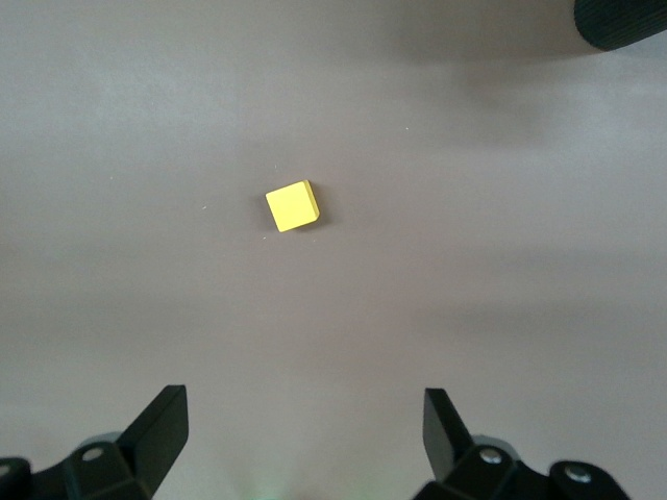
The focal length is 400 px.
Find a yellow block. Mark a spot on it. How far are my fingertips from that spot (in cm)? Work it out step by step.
Where the fingertips would meet: pixel (309, 398), depth ≈ 16.4 cm
Yellow block: pixel (293, 203), depth ≈ 47.7 cm
Forward = object depth - fingertip depth = 47.7 - 16.4 = 31.3 cm
Right of the fingertips ≈ -4.0 cm
Down from the fingertips ≈ -11.6 cm
Distance = √(forward² + right² + down²) = √(31.3² + (-4.0)² + (-11.6)²) = 33.6 cm
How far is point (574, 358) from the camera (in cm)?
55.0
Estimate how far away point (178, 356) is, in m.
0.588
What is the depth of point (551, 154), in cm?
49.3
